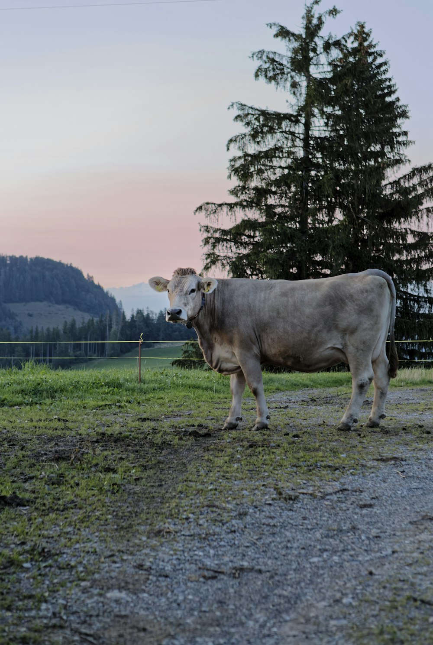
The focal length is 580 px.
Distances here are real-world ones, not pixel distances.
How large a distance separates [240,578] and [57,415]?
6.93 metres

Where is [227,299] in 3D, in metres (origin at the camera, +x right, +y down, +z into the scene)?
(0.16, -0.33, 8.36)

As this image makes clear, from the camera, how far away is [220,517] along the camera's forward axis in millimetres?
4230

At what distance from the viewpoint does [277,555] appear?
361 centimetres

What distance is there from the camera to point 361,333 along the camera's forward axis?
791cm

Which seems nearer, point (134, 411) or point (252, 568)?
point (252, 568)

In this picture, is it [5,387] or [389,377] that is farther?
[5,387]

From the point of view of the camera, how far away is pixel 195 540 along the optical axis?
3828 millimetres

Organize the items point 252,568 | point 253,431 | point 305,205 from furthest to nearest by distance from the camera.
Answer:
point 305,205 > point 253,431 > point 252,568

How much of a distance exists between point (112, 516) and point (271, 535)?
121 centimetres

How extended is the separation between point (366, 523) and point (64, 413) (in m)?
6.86

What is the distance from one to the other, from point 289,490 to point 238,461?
3.61 feet

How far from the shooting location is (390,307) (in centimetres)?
845

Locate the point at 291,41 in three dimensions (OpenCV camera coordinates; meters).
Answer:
(3.68, -13.76, 28.38)

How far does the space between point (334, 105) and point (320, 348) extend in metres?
22.8

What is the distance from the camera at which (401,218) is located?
29.1 metres

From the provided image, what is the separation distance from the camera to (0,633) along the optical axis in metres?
2.67

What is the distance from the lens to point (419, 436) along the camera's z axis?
24.7 ft

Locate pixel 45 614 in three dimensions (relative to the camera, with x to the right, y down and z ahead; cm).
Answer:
(-85, 145, 287)

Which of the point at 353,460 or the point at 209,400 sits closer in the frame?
the point at 353,460

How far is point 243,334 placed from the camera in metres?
8.14

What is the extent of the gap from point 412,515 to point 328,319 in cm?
393

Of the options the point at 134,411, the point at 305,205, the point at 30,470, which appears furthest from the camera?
the point at 305,205
